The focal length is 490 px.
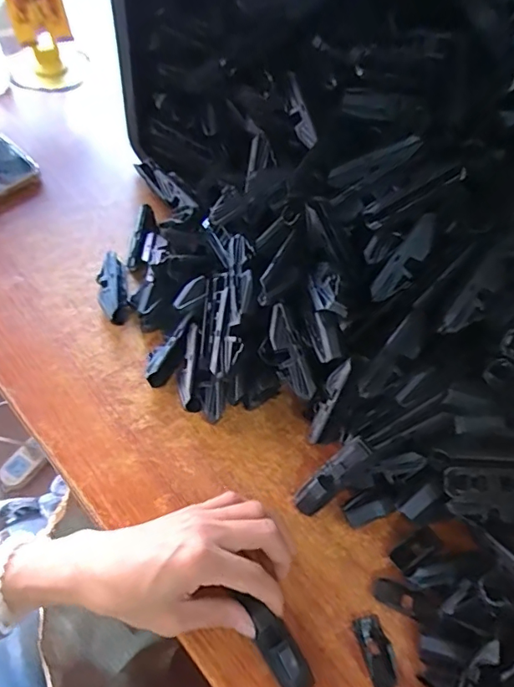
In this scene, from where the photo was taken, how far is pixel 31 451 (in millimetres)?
925

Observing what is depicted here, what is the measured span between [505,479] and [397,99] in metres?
0.302

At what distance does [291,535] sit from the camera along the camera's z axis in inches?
13.70

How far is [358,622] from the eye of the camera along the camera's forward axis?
0.322m

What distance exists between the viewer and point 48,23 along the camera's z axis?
54.7 centimetres

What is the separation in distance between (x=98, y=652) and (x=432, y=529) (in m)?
0.301

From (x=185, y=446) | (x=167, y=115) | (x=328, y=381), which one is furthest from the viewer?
(x=167, y=115)

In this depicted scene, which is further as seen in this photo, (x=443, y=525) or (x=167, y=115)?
(x=167, y=115)

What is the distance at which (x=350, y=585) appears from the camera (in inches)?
13.20

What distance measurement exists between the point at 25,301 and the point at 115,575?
0.861ft

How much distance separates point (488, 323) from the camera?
349 mm

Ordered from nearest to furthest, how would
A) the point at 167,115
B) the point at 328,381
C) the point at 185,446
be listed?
the point at 328,381
the point at 185,446
the point at 167,115

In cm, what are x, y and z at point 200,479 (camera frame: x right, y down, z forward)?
(-4.3, 10.3, 36.7)

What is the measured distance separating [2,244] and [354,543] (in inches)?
16.23

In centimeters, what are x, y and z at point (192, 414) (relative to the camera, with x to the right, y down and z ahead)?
(-5.2, 5.7, 39.2)

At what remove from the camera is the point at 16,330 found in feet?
1.382

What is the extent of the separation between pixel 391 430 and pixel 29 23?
0.580 meters

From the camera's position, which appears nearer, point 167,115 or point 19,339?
point 19,339

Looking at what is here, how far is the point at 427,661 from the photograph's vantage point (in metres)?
0.308

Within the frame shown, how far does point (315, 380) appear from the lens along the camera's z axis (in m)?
0.347

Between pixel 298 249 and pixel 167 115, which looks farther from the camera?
pixel 167 115

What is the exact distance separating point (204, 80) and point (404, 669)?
0.489 metres

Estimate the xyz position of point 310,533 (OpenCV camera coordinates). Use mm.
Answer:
(39, 138, 351)
